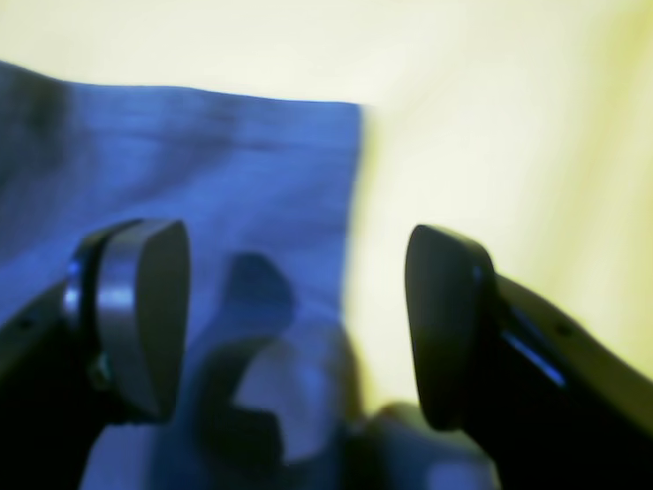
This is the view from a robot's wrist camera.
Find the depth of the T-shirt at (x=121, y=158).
170 mm.
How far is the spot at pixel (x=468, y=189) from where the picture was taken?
164 mm.
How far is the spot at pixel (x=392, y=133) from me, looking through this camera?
169 mm.
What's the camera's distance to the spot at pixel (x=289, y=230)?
164 mm.
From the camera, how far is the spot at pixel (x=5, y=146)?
169 mm.
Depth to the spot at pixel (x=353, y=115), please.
169 mm.
